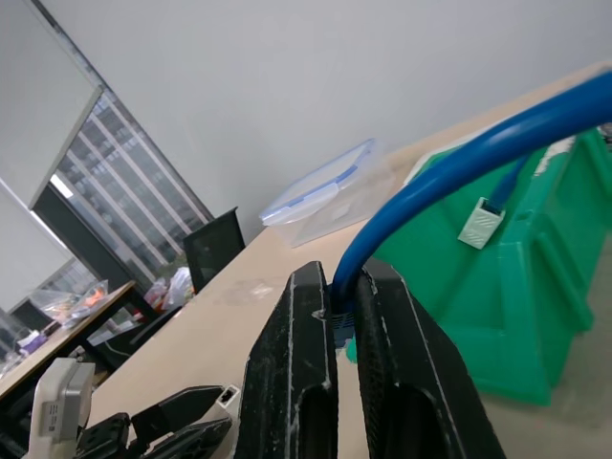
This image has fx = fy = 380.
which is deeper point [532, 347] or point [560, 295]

Point [560, 295].

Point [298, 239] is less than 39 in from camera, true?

Yes.

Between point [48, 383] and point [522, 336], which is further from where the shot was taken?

Point [48, 383].

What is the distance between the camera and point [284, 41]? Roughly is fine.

33 in.

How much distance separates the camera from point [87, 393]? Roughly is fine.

10 in.

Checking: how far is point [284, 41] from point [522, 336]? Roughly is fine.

33 in.

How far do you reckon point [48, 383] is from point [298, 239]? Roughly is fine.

16 in.

